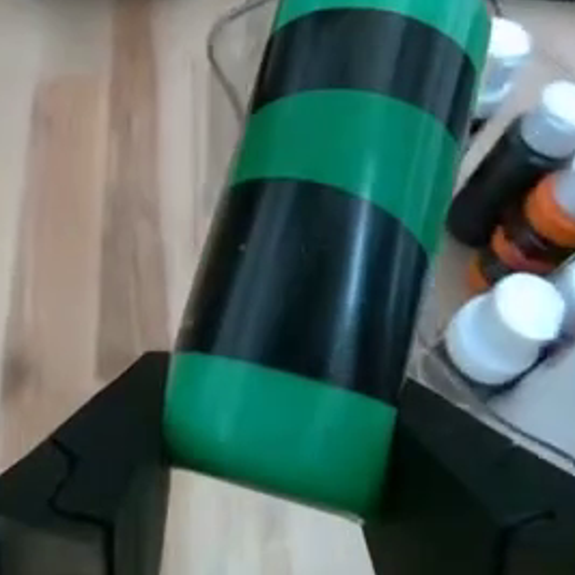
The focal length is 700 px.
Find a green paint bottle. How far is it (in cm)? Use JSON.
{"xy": [296, 328], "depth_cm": 8.1}
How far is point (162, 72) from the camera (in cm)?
42.6
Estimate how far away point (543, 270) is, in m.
0.326
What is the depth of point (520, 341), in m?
0.249
